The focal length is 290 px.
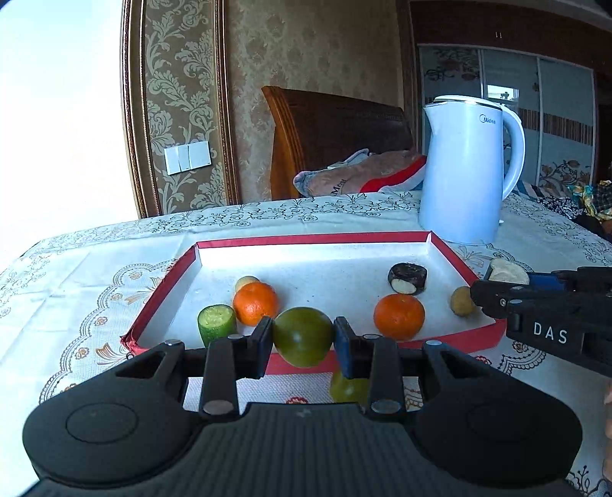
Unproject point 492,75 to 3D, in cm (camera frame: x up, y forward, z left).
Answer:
(212.4, 233.5, -225.6)

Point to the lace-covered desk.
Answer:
(96,268)

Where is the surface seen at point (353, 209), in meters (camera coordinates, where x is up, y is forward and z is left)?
(0.089, 0.560, -0.101)

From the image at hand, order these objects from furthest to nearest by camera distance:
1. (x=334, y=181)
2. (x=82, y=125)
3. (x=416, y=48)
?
(x=416, y=48), (x=334, y=181), (x=82, y=125)

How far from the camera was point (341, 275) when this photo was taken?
333mm

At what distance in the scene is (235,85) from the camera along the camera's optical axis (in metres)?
0.993

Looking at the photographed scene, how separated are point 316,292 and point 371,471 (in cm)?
26.6

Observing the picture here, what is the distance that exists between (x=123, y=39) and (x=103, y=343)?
33.91 inches

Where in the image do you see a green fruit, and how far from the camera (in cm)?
[302, 337], 13.7 cm

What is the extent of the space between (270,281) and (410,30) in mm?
3462

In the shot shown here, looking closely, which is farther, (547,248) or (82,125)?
(82,125)

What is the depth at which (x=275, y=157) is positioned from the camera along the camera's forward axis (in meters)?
1.206

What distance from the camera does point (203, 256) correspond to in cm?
36.0

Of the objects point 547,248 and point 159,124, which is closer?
point 547,248

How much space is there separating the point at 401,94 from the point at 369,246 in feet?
8.801

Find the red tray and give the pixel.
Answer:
(161, 298)

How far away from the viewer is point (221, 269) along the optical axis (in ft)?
1.170

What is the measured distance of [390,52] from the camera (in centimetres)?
205.2

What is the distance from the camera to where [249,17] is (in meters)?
0.916

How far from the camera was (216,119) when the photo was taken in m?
0.925
